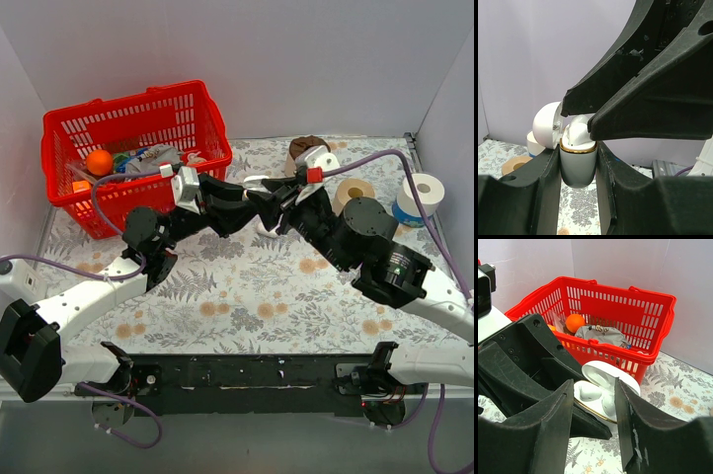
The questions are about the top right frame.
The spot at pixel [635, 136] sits eleven centimetres from the camera.
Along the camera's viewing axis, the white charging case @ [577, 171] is eleven centimetres out.
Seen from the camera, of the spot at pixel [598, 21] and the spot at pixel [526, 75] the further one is the spot at pixel [526, 75].
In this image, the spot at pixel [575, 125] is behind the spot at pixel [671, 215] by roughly eight centimetres.
